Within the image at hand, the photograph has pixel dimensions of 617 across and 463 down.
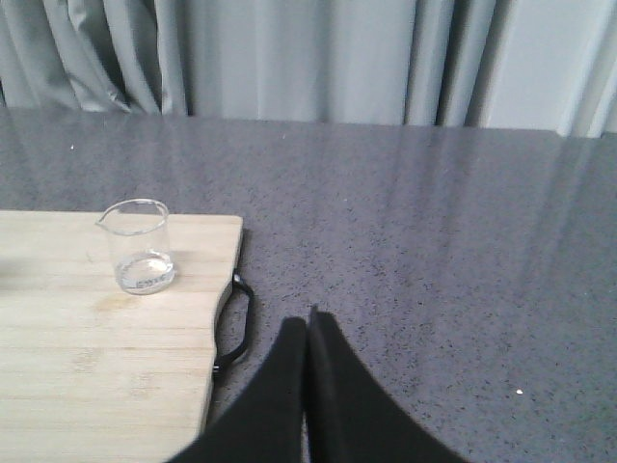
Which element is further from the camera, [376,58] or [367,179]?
[376,58]

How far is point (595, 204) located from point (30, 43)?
0.79m

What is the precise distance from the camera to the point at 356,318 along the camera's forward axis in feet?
1.26

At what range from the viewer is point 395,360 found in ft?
1.14

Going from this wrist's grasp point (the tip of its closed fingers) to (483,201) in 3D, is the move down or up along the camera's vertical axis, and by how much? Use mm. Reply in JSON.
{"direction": "up", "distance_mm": 56}

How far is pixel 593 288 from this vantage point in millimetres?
427

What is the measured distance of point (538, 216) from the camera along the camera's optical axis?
53.4cm

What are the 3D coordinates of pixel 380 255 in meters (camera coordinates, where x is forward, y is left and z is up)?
(0.460, -0.067, -0.033)

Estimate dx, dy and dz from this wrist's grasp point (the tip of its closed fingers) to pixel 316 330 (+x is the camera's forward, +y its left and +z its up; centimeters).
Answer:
(-1.3, 0.0, 0.8)

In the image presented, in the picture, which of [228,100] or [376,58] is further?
[228,100]

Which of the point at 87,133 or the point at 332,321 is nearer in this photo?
the point at 332,321

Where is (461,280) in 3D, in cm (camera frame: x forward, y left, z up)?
(43.1, -13.6, -5.4)

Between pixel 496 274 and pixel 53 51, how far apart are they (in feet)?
2.28

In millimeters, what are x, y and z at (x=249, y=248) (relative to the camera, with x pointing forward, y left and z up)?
(462, 62, -27)

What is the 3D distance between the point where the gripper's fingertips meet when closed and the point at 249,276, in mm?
314

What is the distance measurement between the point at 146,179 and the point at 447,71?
47.9 centimetres

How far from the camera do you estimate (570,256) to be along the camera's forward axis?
469 millimetres

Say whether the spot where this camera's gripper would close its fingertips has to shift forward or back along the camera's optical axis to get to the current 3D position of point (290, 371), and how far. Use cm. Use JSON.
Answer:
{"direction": "back", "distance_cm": 3.1}

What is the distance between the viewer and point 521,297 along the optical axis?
41.4 cm

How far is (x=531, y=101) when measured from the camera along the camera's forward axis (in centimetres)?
73.7

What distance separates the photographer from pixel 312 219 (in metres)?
0.51

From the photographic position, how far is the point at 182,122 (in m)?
0.73

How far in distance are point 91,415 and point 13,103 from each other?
655mm

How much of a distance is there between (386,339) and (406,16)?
19.70 inches

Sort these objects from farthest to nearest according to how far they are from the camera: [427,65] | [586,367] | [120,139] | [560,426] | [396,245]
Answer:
[427,65] > [120,139] > [396,245] > [586,367] > [560,426]

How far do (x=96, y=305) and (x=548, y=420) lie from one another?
328 mm

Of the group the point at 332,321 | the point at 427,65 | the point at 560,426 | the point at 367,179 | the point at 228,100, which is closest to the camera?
the point at 332,321
